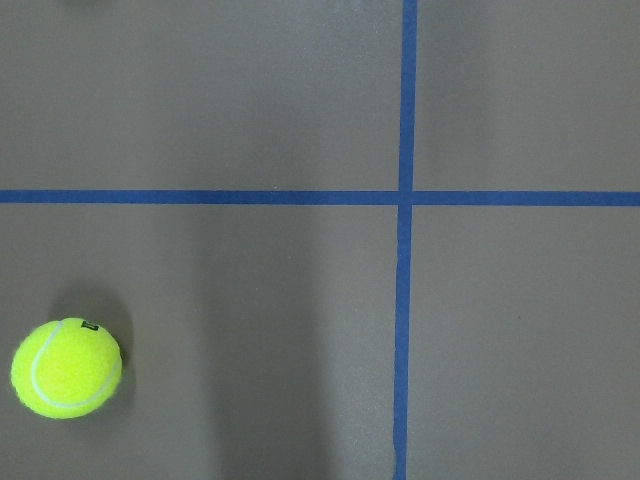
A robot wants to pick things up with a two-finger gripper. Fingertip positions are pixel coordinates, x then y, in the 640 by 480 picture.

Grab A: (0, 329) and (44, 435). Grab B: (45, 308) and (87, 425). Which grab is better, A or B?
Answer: B

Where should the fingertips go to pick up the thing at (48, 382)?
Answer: [[42, 307], [104, 421]]

